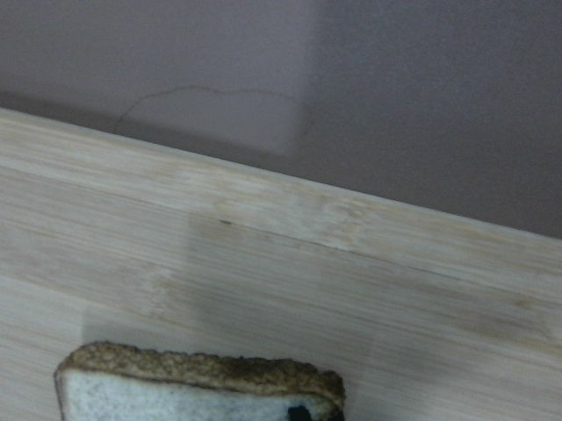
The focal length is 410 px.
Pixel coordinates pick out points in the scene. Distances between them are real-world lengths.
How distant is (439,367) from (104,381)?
0.395 feet

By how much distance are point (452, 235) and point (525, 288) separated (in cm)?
2.9

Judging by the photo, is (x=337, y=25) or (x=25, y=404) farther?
(x=25, y=404)

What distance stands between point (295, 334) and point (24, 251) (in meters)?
0.112

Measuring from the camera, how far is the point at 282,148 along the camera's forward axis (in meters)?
0.153

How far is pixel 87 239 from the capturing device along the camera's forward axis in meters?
0.155

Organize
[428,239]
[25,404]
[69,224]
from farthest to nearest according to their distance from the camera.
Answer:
1. [25,404]
2. [69,224]
3. [428,239]

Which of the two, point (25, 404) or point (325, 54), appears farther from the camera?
point (25, 404)

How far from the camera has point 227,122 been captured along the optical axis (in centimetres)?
15.4

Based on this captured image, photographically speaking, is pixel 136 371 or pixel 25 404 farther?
pixel 25 404

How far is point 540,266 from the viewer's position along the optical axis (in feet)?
0.428

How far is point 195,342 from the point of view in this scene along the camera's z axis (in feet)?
0.515

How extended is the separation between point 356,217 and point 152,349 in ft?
0.311

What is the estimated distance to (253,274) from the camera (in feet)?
0.483

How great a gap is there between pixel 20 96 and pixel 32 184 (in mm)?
40

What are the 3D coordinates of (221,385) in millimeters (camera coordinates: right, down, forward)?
(-21, 62, 143)

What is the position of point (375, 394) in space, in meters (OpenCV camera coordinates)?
(0.034, 0.068, 0.149)

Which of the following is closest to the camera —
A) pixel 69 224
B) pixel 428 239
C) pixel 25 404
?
pixel 428 239

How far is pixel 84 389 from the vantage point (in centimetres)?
14.9

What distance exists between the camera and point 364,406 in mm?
151

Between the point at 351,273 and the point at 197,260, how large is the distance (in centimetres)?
5.6

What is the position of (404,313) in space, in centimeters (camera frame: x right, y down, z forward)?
(4.2, 3.6, 14.1)

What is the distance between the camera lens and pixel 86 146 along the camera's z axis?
0.147 meters
